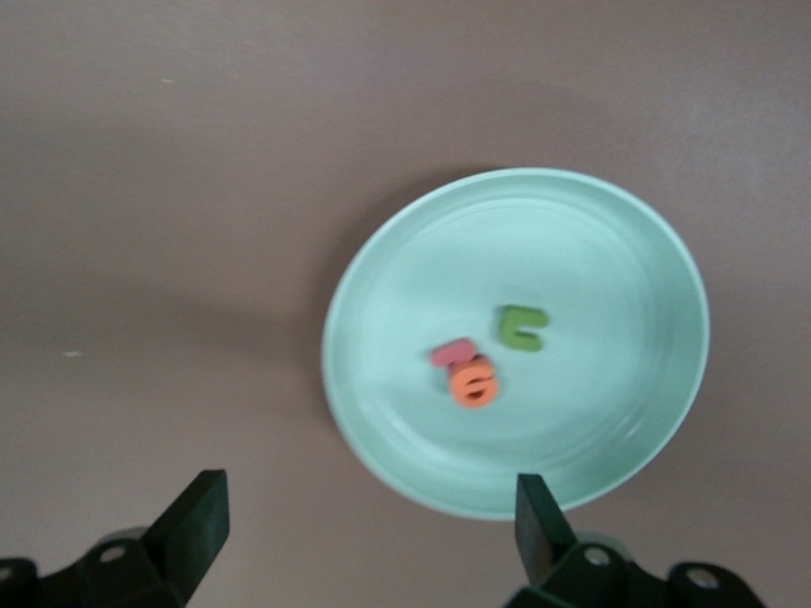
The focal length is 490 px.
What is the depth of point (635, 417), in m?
0.277
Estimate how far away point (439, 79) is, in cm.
23.5
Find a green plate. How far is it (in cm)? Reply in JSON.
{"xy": [380, 417], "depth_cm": 28.2}
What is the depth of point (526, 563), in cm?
13.4
